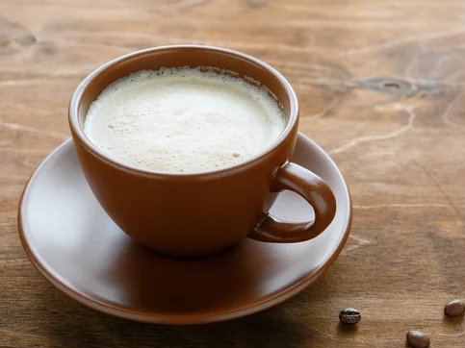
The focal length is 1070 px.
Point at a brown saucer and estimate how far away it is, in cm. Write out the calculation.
Location: (166, 279)
Endpoints: (24, 244), (333, 259)
Size in pixels = √((333 - 24)² + (259 - 244)²) = 309 px
Real size ≈ 13.5 cm
Depth = focal length · real size / size in pixels = 1070 · 13.5 / 309 = 46.7 cm
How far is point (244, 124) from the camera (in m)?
0.484
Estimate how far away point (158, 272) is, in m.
0.465
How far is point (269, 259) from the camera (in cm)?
47.4
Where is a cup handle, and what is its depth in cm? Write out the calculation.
Location: (310, 194)
Endpoints: (274, 242), (318, 176)
Size in pixels = √((318 - 274)² + (242 - 176)²) = 79 px
Real size ≈ 3.4 cm
Depth = focal length · real size / size in pixels = 1070 · 3.4 / 79 = 46.1 cm
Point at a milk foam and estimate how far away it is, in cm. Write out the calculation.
Location: (182, 121)
Endpoints: (86, 121), (284, 121)
Size in pixels = 284 - 86 = 198 px
Real size ≈ 8.9 cm
Depth = focal length · real size / size in pixels = 1070 · 8.9 / 198 = 48.1 cm
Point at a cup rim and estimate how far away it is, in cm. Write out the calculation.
Location: (180, 175)
Endpoints: (68, 117), (297, 110)
Size in pixels = √((297 - 68)² + (117 - 110)²) = 229 px
Real size ≈ 9.8 cm
Depth = focal length · real size / size in pixels = 1070 · 9.8 / 229 = 45.8 cm
